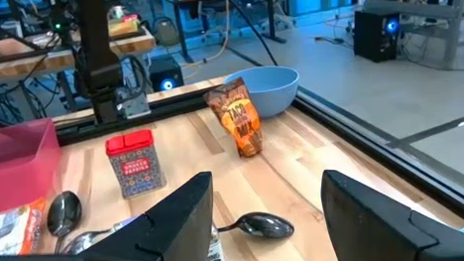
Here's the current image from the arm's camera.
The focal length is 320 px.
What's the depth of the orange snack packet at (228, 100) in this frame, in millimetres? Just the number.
509
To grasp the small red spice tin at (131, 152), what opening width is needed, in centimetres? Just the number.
5.9
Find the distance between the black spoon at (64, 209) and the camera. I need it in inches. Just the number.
16.8
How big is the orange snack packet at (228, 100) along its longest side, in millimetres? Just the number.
122
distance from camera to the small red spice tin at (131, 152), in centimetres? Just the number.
44.5
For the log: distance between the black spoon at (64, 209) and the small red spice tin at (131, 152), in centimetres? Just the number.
11.4
